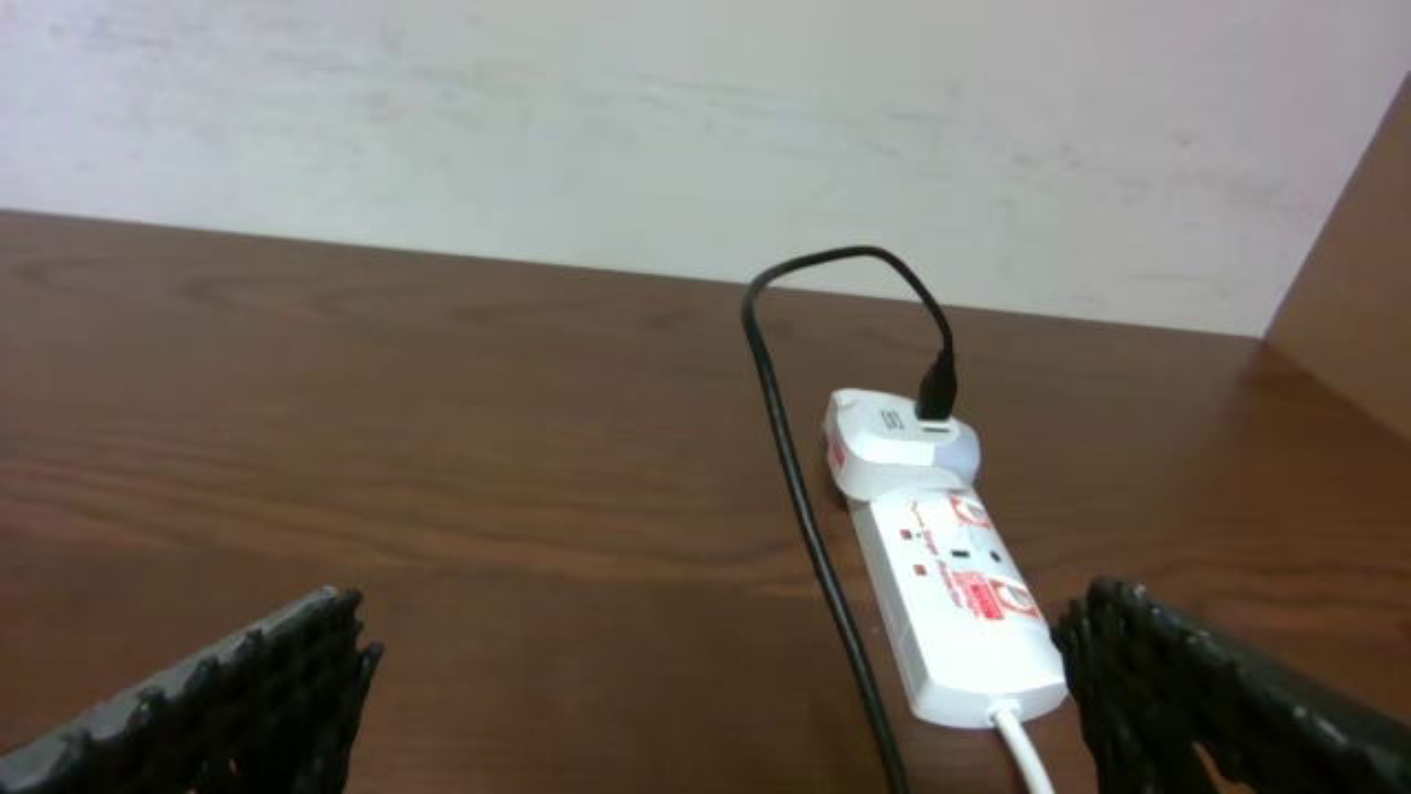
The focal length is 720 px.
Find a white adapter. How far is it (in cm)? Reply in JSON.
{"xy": [966, 629], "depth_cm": 27.5}
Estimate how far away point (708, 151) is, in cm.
56.0
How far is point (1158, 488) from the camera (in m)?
0.414
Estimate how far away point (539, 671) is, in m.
0.270
